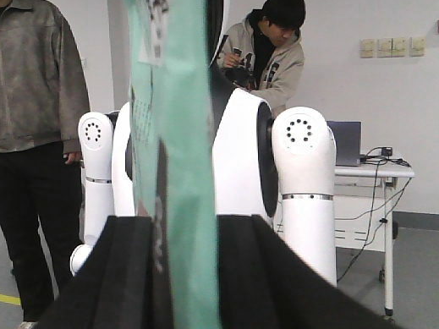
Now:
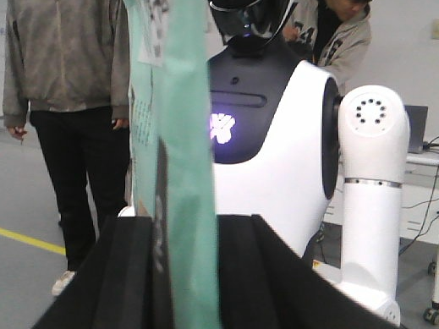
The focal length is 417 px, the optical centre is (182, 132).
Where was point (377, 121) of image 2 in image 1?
[305, 139]
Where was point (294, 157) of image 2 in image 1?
[235, 179]
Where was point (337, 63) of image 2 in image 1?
[277, 85]
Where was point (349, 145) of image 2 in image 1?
[283, 163]
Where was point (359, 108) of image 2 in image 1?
[288, 128]
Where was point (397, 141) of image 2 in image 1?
[324, 157]
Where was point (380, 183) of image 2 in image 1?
[311, 197]
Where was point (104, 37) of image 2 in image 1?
[48, 72]
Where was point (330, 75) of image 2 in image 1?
[262, 100]
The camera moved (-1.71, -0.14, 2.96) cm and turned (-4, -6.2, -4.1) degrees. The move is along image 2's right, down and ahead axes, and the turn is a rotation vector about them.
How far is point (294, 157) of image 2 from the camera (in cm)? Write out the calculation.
In image 1: (235, 179)
Lens distortion: small
Corrected for the turn = (235, 179) rotated by (4, 6.2, 4.1) degrees = (279, 156)
Parallax in x = 279 - 294 = -15 px
Pixels from centre = 279 - 182 = 97 px
Depth = (focal length · move right - pixels from centre · move ahead) / parallax = (417 · (-1.71) - 97 · 2.96) / (-15) = (-713.07 - 287.12) / (-15) = -1000.19 / (-15) = 66.7 cm
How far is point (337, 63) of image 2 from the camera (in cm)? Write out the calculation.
In image 1: (277, 85)
Lens distortion: small
Corrected for the turn = (277, 85) rotated by (4, 6.2, 4.1) degrees = (331, 62)
Parallax in x = 331 - 337 = -6 px, too small to triangulate
Depth ≈ 228.8 cm
